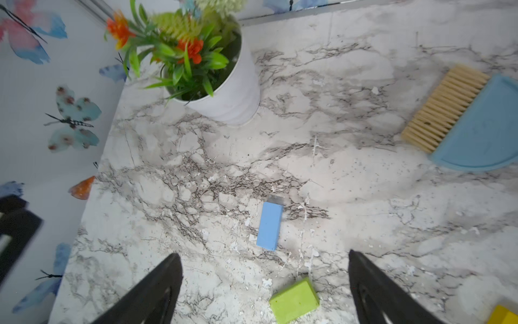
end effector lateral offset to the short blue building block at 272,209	Right: 1.6 cm.
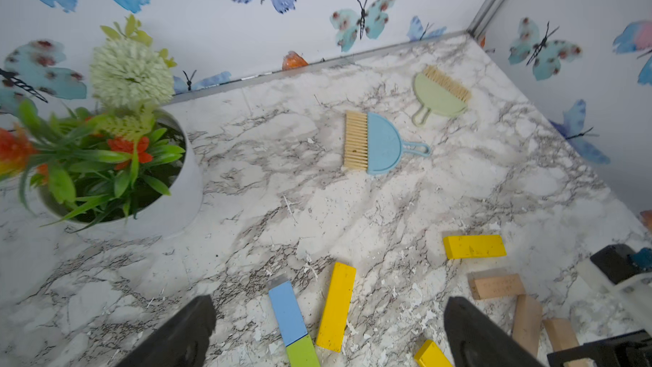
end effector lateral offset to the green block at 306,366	Left: 2.4 cm.
